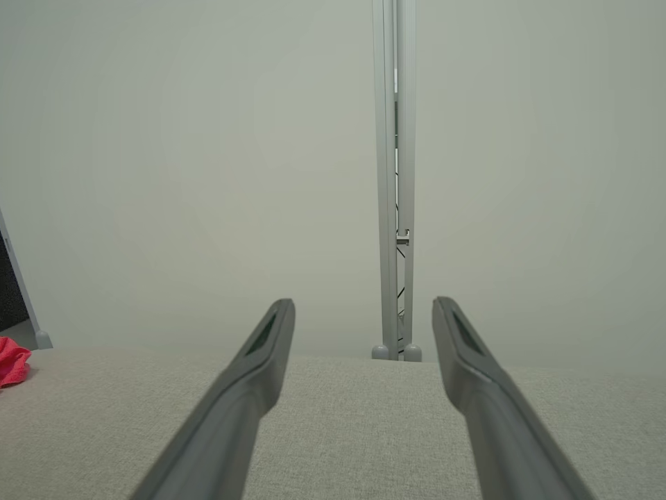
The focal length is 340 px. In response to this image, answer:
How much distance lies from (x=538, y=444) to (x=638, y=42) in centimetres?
76.3

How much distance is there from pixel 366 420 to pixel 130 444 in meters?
0.225

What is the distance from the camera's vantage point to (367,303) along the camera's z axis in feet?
2.364

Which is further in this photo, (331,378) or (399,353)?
(399,353)

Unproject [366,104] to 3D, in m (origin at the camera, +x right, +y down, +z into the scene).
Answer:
(0.064, -0.269, 0.651)

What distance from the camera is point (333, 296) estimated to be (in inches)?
28.91

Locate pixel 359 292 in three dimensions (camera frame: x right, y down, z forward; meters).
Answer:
(0.057, 0.089, 0.719)

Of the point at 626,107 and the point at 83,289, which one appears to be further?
the point at 83,289

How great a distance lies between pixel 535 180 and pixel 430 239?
21.6 centimetres

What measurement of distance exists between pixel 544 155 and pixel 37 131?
107.3 cm

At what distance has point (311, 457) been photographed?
282 mm

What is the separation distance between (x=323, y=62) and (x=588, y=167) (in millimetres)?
514

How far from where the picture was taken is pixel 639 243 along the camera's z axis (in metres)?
0.577

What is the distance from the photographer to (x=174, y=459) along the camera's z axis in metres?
0.058

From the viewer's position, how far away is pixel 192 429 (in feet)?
0.209

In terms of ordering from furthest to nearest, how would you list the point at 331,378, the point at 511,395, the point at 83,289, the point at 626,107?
1. the point at 83,289
2. the point at 626,107
3. the point at 331,378
4. the point at 511,395

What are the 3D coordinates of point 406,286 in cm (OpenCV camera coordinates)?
(15.3, 7.6, 70.1)

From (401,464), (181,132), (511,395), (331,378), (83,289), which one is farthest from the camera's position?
(83,289)

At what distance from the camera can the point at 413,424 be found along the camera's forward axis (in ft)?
1.034

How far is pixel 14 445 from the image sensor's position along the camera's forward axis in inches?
12.99

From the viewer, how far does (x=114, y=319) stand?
2.886 feet

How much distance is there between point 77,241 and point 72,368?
46.8 cm

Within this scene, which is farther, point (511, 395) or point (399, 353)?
point (399, 353)
